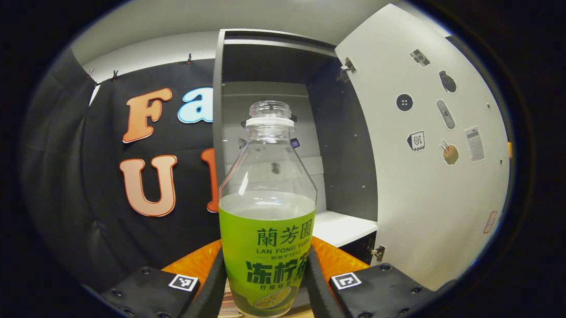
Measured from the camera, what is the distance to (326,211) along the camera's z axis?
58.8 centimetres

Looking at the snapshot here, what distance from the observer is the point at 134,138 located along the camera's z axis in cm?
52.0

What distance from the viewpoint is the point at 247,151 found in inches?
4.02

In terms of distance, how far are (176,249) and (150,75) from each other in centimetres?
108.4

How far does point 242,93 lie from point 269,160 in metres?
0.582

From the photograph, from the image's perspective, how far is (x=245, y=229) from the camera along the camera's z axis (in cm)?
8.0

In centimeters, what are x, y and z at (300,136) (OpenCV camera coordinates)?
(6.8, -9.6, 60.8)

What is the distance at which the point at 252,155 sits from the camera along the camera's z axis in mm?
99

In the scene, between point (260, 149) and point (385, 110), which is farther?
point (385, 110)

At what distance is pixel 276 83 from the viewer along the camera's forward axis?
0.626 meters

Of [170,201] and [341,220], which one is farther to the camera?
[170,201]

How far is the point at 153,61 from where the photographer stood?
624 mm

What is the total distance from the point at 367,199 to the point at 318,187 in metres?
0.221

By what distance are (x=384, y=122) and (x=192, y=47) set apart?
4.083 feet

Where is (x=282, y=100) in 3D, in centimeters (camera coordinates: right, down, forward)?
(0.2, -26.5, 61.8)

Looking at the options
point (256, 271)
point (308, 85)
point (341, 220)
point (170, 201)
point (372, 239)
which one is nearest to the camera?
point (256, 271)

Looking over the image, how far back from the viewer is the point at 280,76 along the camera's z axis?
0.571 m

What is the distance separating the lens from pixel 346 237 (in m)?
0.314

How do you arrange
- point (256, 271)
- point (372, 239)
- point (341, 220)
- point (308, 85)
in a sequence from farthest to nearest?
point (308, 85), point (341, 220), point (372, 239), point (256, 271)

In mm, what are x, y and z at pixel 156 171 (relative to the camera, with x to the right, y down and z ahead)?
(-527, 57, 538)

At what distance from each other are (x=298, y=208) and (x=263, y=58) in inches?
20.69

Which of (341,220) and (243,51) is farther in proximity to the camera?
(341,220)

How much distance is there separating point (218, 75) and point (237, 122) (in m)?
0.308
